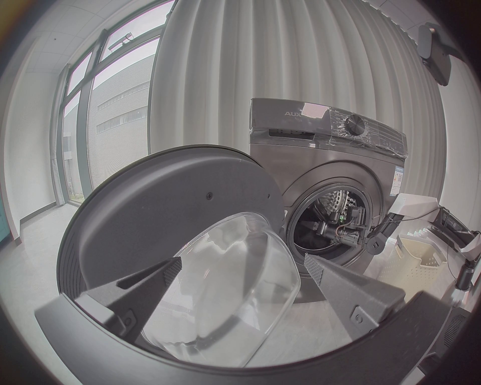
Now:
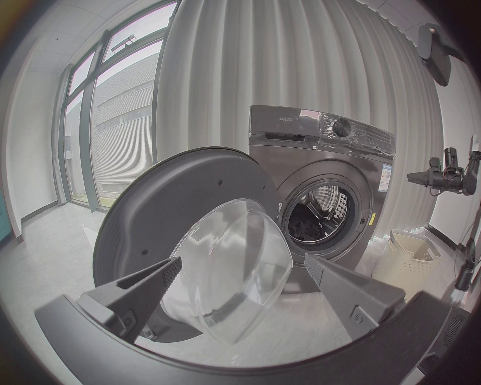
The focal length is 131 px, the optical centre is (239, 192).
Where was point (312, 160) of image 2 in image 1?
[321, 161]
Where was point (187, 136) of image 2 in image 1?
[182, 136]
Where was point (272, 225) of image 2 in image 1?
[276, 240]
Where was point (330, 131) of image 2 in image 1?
[342, 128]
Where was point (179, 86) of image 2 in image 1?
[176, 83]
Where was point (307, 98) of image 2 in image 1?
[311, 95]
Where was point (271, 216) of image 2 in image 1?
[276, 229]
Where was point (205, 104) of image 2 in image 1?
[202, 101]
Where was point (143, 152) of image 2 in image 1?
[140, 153]
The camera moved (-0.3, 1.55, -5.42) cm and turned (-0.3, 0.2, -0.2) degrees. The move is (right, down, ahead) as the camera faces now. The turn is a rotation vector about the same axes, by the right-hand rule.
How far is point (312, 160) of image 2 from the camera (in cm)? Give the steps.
Match in image 1: (321, 161)
Lens distortion: too large to triangulate
Depth ≈ 36.7 cm
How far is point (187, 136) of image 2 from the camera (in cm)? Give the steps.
Match in image 1: (182, 136)
Lens distortion: too large to triangulate
Depth ≈ 74.4 cm
